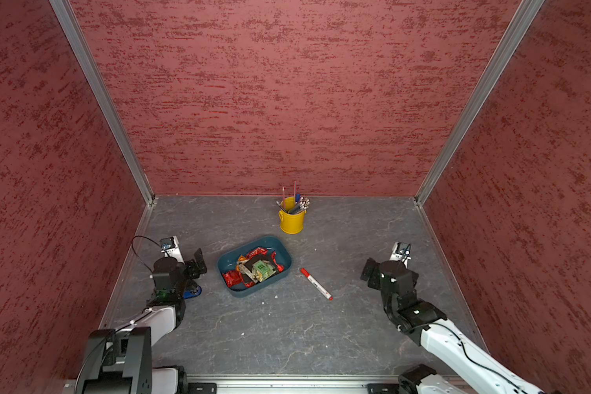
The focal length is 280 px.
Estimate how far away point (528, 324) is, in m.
0.750
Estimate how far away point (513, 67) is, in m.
0.801
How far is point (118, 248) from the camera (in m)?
1.040
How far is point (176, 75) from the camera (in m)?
0.871
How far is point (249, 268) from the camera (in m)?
0.940
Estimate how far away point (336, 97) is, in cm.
92.4
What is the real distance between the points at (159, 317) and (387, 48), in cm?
92.2
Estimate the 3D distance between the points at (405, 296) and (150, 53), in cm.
94.5
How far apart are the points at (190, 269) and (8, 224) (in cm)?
41.4
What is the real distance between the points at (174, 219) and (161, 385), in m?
0.699
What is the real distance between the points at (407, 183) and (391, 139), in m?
0.261
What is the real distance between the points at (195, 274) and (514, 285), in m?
0.904
